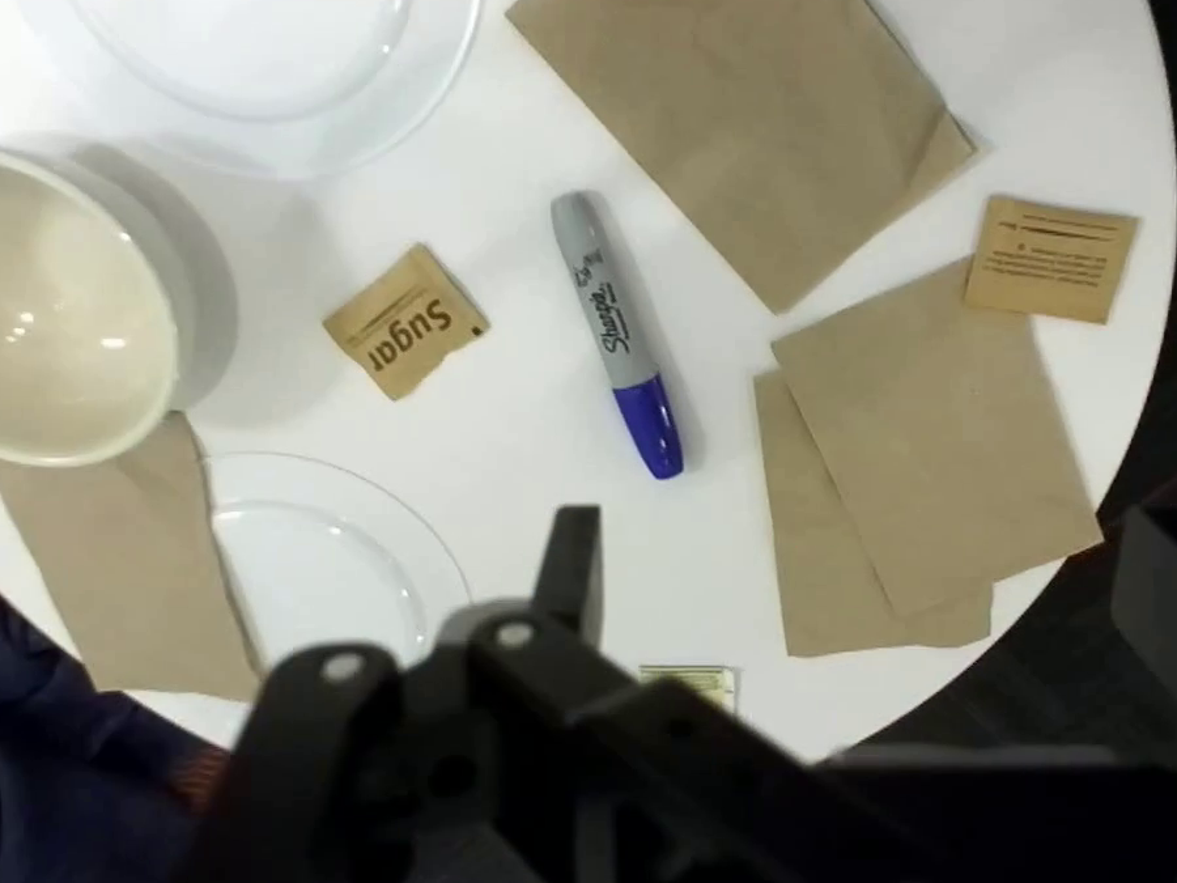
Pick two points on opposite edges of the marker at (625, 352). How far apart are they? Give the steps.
True span ≈ 13.6 cm
Endpoints: (568, 195), (671, 477)
Span in the image = √((671 − 568)² + (477 − 195)²) = 300 px
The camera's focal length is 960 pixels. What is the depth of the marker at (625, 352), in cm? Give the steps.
Distance from the camera = focal length × true span / span in the image = 960 × 13.6 / 300 = 43.5 cm
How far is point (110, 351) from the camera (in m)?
0.425
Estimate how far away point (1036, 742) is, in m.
1.539
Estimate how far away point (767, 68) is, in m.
0.379
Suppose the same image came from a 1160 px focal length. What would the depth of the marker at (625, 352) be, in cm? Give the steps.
Distance from the camera = focal length × true span / span in the image = 1160 × 13.6 / 300 = 52.6 cm
